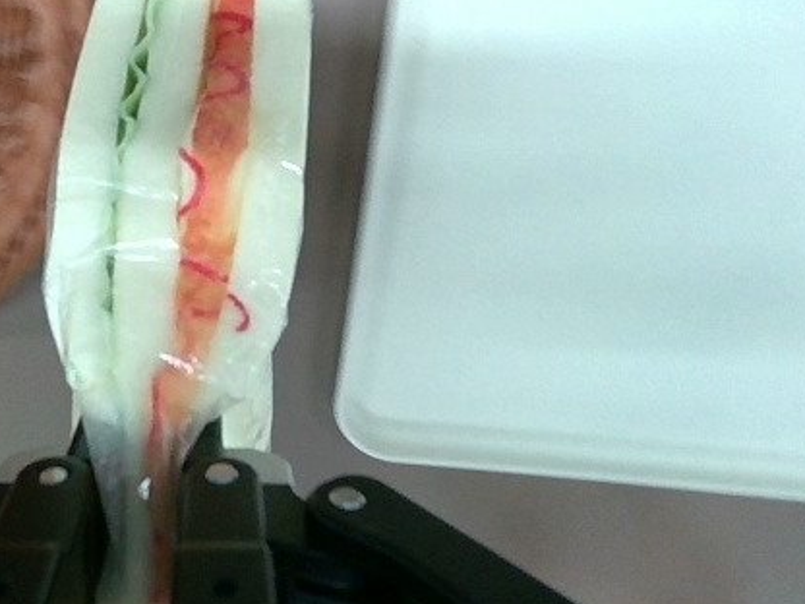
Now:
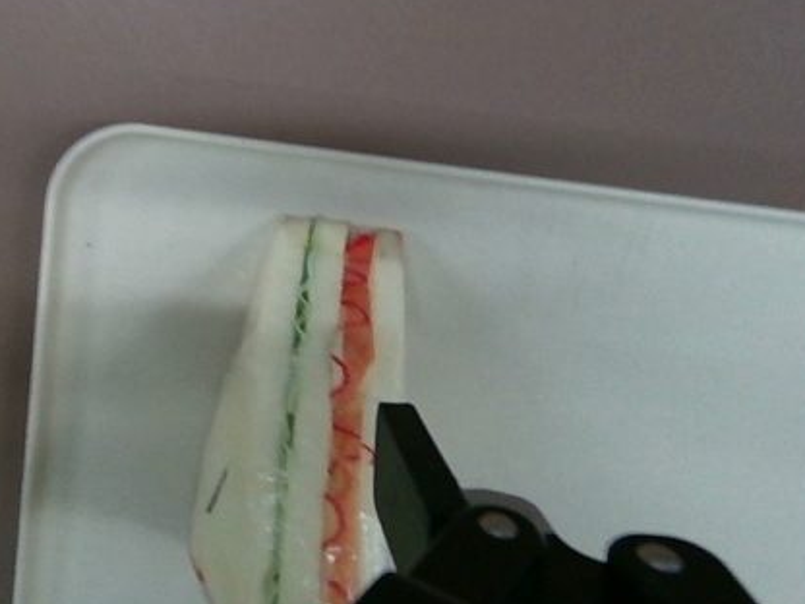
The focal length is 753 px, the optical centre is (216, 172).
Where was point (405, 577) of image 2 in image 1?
on the gripper
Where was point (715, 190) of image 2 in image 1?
out of view
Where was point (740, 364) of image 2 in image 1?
out of view
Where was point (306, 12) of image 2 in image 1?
out of view
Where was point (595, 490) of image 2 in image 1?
out of view
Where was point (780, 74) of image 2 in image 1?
out of view
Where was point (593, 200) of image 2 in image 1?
out of view
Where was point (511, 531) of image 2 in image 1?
on the gripper
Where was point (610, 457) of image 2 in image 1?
out of view
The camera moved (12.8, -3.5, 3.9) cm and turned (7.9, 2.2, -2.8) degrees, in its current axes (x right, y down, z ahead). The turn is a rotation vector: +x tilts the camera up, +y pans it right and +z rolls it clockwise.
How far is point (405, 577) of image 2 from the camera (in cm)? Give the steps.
Match in image 1: it moves with the camera, so can't triangulate
Estimated depth ≈ 8.8 cm
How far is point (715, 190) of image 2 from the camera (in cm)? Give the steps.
Match in image 1: out of view, so can't triangulate
Estimated depth ≈ 28.9 cm
